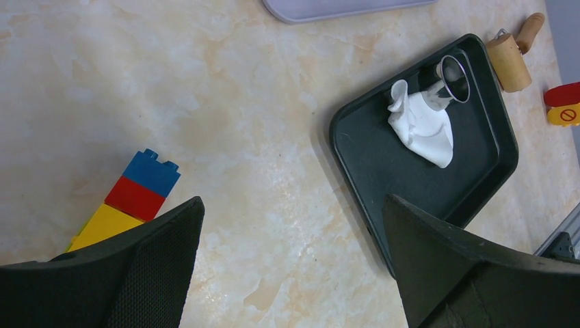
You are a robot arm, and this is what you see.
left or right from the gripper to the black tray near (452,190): right
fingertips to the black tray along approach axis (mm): 178
